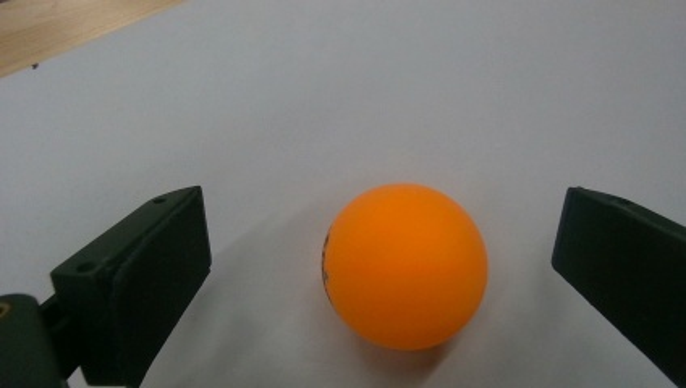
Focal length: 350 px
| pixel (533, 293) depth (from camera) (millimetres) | 105 |
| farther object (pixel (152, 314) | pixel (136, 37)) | pixel (136, 37) |
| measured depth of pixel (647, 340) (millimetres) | 67 |
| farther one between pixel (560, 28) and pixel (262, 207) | pixel (560, 28) |
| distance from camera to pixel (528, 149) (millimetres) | 134 |
